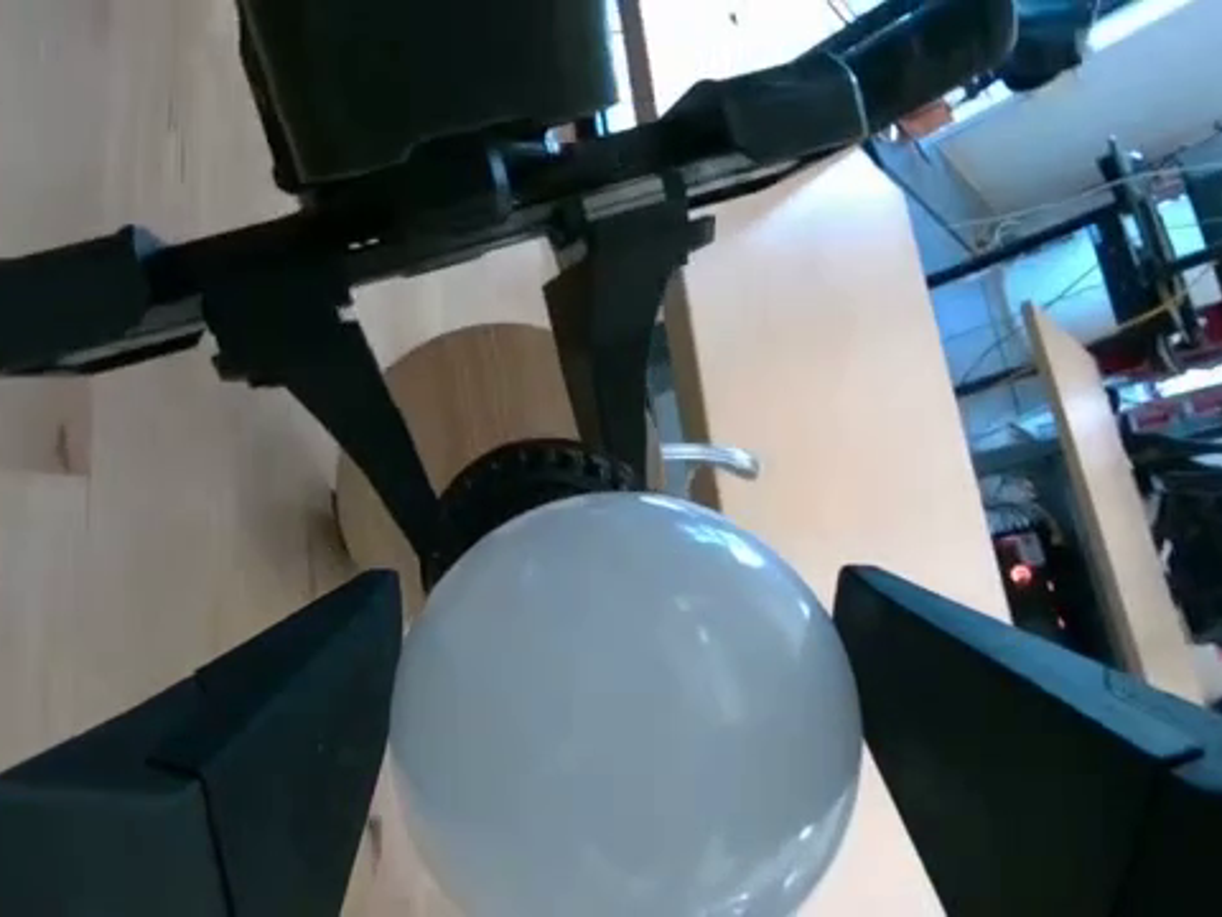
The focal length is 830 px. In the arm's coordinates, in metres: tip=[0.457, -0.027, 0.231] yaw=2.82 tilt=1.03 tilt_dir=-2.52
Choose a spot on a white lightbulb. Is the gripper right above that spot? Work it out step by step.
White lightbulb: pixel (625, 666)
Where the gripper would land: (627, 599)
Error right in the picture ≈ -0.014 m
Error up in the picture ≈ -0.012 m
Picture right, in the arm's axes = (cos(yaw), sin(yaw)) = (cos(2.82), sin(2.82)) = (-0.949, 0.316)
Picture up, in the arm's axes = (-sin(yaw), cos(yaw)) = (-0.316, -0.949)
Move = error right * picture right + error up * picture up = -0.014 * (-0.949, 0.316) + (-0.012) * (-0.316, -0.949) = (0.017, 0.007) m
Target = tip + move = (0.457, -0.027) + (0.017, 0.007) = (0.474, -0.020) m
Length of the move = sqrt(0.017^2 + 0.007^2) = 0.018 m
Lined up (within 0.02 m)? 0.018 < 0.02, so yes
